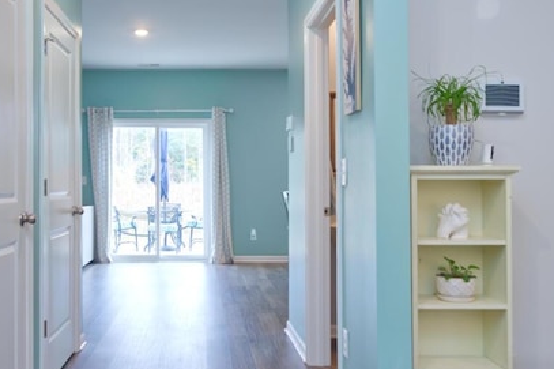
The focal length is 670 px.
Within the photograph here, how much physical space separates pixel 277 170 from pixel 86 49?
117 inches

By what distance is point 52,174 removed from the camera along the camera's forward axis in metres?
3.53

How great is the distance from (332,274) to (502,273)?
202 centimetres

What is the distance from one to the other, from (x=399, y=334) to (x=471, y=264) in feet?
1.61

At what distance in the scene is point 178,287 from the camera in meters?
6.87

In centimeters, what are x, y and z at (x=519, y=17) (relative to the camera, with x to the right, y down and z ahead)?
(102, -71, 277)

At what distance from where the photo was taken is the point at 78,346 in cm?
424

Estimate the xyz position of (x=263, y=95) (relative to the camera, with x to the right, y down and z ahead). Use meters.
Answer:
(-0.19, -1.23, 9.17)

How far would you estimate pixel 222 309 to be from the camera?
5.65 metres

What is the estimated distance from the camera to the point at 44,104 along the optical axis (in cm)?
332

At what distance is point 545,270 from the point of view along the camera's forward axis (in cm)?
277

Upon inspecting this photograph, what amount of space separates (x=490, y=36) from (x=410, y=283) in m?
1.12

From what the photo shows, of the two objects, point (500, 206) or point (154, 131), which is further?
point (154, 131)

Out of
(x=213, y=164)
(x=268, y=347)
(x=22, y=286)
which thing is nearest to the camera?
(x=22, y=286)

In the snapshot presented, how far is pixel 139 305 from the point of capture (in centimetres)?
587

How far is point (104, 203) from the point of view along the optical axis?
29.3 feet

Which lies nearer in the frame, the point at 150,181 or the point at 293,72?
the point at 293,72

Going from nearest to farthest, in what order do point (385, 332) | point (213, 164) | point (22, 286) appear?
point (385, 332), point (22, 286), point (213, 164)

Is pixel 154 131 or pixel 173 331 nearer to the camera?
pixel 173 331

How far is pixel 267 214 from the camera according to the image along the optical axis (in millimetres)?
9139

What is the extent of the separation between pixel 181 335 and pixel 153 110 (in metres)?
4.94

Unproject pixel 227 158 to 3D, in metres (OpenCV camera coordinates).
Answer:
(-0.66, -0.35, 9.05)

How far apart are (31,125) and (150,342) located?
1936 mm
